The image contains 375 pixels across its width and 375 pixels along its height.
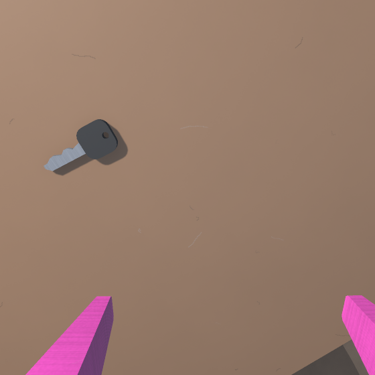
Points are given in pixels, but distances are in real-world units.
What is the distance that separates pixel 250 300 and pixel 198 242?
2.41 inches

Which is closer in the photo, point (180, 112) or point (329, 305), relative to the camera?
point (180, 112)

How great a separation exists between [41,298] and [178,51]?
0.636ft

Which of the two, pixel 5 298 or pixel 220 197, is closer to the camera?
pixel 220 197

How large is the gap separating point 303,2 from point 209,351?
24.3 centimetres

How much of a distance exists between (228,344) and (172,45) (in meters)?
0.21

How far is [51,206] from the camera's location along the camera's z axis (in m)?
0.21

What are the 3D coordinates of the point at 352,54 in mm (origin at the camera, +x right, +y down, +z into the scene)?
(90, -73, 177)

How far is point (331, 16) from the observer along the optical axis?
0.17 meters

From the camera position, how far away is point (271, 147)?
195 millimetres

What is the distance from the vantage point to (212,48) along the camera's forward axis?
0.18 m

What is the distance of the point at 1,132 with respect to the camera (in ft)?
0.63

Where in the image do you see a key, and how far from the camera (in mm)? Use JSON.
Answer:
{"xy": [87, 144], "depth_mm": 191}

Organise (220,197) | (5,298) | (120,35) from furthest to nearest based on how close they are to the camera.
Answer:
(5,298) → (220,197) → (120,35)

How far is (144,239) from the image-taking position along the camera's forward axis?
218 millimetres

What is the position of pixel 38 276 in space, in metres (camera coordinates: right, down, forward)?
(-0.105, 0.063, 0.229)

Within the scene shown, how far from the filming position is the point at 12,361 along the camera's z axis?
25.7cm

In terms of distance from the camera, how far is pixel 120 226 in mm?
214
